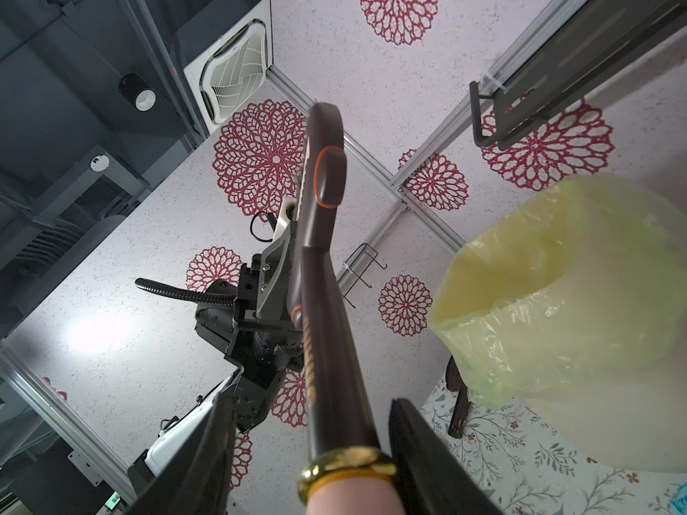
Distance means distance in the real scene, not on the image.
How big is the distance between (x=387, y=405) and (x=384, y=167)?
658 millimetres

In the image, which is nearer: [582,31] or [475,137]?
[582,31]

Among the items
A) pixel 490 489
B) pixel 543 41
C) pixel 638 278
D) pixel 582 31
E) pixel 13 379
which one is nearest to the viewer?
pixel 638 278

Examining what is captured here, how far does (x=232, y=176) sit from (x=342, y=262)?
412 mm

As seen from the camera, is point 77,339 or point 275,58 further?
point 275,58

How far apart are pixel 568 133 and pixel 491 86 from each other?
151 mm

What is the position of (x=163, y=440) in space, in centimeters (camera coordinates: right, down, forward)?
(-26.7, 25.4, 40.5)

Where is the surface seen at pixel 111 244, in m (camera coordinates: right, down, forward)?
(-0.648, -0.033, 0.737)

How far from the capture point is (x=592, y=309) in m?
0.282

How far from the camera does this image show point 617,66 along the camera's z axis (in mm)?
333

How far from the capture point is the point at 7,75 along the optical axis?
1740 mm

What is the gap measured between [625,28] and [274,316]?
0.434m

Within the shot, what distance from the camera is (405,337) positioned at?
0.887 m

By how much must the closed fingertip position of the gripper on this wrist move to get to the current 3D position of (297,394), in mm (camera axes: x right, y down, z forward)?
(-119, 304, 698)

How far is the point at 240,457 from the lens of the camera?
2.426ft

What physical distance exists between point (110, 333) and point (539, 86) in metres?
1.022

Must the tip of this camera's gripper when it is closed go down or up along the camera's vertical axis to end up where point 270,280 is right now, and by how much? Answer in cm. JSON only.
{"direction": "up", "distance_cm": 3.0}

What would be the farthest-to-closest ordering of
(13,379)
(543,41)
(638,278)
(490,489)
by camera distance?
(13,379), (490,489), (543,41), (638,278)

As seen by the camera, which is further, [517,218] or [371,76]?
[371,76]

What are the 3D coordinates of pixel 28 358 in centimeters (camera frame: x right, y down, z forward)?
(-80.6, 24.3, 65.9)

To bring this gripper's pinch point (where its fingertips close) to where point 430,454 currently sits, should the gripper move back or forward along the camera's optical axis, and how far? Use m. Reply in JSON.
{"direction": "back", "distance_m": 0.022}

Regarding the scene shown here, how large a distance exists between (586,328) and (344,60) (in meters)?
0.685

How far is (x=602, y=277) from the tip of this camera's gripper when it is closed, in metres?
0.305

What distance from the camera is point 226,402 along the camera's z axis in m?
0.087

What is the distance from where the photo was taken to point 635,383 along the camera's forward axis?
30.9cm

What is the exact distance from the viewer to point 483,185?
2.352ft

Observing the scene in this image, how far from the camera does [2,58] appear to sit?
1.676 metres
